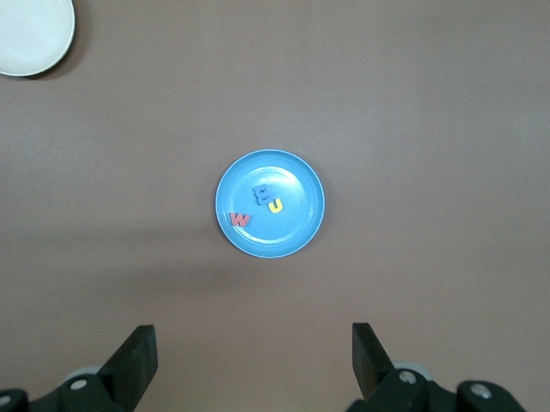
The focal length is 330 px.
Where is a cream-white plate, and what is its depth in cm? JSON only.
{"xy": [26, 39], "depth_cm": 57.4}
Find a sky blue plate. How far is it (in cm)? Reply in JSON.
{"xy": [296, 226], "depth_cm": 62.5}
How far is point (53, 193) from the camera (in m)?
0.606
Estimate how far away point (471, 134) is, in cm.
63.1
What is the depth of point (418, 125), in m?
0.625
